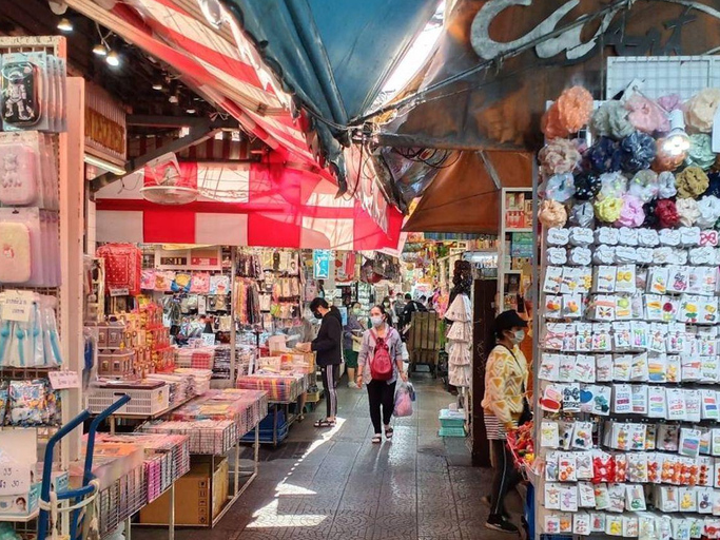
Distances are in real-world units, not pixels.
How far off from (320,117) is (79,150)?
1.16m

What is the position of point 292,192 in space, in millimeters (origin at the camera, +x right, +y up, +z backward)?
(-850, 976, -8577)

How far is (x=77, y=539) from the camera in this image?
3.10 meters

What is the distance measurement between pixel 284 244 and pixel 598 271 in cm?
478

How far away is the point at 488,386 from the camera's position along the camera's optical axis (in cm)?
606

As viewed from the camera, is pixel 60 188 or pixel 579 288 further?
pixel 579 288

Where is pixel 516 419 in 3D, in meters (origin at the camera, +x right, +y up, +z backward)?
(1.36, -1.30, -5.93)

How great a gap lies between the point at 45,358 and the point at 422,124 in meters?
2.74

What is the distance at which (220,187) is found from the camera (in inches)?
331

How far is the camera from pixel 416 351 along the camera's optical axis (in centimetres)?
1647

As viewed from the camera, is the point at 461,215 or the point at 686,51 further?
the point at 461,215

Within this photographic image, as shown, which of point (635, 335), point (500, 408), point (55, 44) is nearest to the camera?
point (55, 44)

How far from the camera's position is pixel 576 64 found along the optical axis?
4.57 meters

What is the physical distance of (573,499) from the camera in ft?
14.4

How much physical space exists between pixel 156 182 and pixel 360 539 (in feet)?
13.0

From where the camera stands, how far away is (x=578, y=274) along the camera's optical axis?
436 cm

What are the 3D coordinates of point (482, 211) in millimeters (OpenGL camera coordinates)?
(1718, 822, -9572)

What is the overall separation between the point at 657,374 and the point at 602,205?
114 centimetres

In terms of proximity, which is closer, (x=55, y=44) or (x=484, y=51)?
(x=55, y=44)

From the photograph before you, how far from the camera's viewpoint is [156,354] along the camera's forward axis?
22.6ft

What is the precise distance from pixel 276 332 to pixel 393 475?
4325mm

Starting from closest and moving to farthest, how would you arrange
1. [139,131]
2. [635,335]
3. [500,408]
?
[635,335] → [500,408] → [139,131]

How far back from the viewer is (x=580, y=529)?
4396mm
